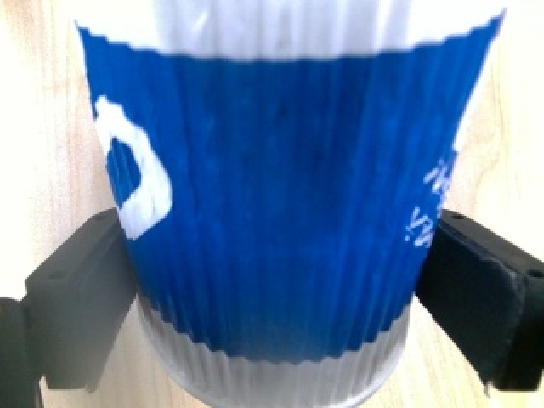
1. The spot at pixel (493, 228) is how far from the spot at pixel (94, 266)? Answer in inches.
Somewhere around 7.0 in.
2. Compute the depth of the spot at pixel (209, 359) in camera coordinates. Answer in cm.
Roughly 7.1 cm from the viewpoint.
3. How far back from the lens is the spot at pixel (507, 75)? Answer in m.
Around 0.185 m.
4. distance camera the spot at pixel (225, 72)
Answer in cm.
Depth: 4.4 cm.
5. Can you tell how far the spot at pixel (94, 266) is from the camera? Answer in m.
Depth: 0.066 m.
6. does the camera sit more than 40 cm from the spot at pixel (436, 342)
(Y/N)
N.
